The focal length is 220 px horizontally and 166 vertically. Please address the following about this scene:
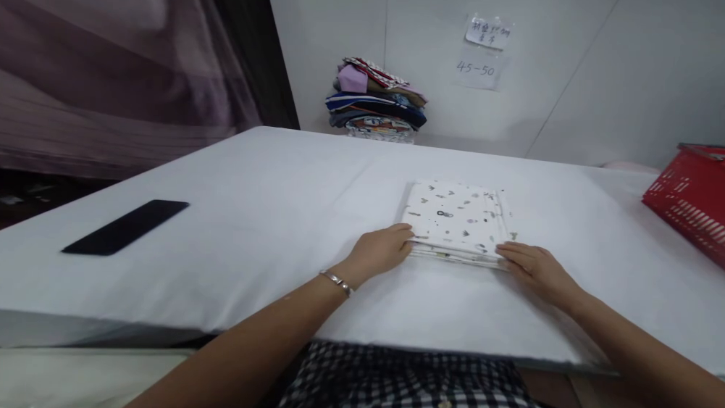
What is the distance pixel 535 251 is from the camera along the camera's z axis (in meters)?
0.34

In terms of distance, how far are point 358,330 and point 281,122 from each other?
183.7 centimetres

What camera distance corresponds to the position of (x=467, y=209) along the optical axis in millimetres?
477

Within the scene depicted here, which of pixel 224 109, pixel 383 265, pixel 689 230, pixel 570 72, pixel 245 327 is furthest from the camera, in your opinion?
pixel 224 109

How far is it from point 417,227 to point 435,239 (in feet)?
0.19

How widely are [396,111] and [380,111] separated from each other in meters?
0.07

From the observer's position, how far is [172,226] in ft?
1.80

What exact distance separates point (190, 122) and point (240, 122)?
27.9 centimetres

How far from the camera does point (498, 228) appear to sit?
1.392 feet

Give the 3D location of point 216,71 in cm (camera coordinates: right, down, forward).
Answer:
(-72.2, -90.9, 134.4)

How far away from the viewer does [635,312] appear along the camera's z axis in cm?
29.6

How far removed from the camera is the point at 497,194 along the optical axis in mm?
506

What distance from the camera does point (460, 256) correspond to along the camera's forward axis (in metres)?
0.38

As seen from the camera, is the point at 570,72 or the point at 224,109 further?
the point at 224,109

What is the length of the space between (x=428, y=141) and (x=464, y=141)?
0.801 ft

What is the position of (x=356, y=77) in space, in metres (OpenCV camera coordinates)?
(-0.020, -0.707, 0.943)

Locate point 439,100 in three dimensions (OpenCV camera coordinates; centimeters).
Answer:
(43.7, -79.1, 117.5)

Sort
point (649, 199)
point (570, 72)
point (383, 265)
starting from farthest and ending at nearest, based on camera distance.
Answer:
point (570, 72) → point (649, 199) → point (383, 265)

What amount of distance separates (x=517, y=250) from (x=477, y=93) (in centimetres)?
125.5

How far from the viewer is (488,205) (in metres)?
0.48

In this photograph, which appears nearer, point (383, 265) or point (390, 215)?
point (383, 265)

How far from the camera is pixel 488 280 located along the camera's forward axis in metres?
0.37

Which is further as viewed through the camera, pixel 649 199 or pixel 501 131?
pixel 501 131
